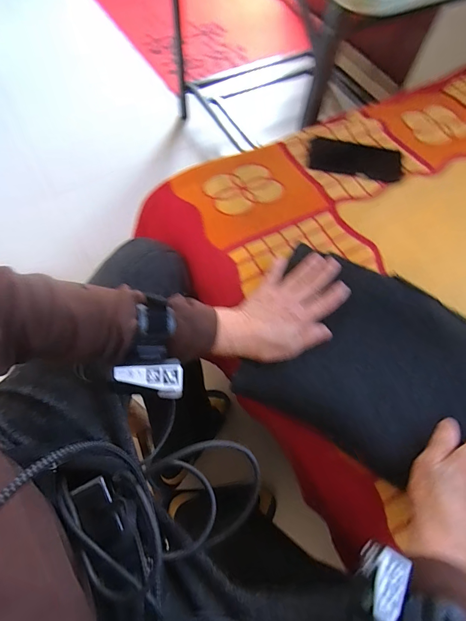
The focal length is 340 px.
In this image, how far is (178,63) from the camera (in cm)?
147.3

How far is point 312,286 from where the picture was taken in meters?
0.440

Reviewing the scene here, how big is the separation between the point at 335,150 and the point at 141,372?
1.774ft

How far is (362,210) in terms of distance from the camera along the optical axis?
22.60 inches

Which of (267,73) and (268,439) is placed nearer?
(268,439)

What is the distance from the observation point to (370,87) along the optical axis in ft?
4.973

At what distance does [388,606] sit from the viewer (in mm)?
256

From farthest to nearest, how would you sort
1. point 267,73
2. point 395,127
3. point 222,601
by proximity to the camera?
point 267,73
point 395,127
point 222,601

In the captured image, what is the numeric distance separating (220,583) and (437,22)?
1.529 m

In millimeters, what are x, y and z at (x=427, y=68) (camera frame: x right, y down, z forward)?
(662, -825, 1164)

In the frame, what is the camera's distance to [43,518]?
0.239m

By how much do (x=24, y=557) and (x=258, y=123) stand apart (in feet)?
5.289

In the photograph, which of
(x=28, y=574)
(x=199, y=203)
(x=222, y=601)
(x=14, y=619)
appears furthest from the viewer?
(x=199, y=203)

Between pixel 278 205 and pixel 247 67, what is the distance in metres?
1.123

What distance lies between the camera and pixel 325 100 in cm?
68.4

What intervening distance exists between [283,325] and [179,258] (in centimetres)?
21.1

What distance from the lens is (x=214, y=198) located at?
0.576 meters

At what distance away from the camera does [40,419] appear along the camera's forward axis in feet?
1.291

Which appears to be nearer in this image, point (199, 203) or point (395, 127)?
point (199, 203)

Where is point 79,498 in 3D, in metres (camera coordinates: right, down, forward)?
(-0.132, 0.161, 0.292)

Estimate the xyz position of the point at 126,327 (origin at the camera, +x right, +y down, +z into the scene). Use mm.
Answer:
(-99, 16, 317)

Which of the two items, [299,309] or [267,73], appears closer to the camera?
[299,309]

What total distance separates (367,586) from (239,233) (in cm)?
44.6
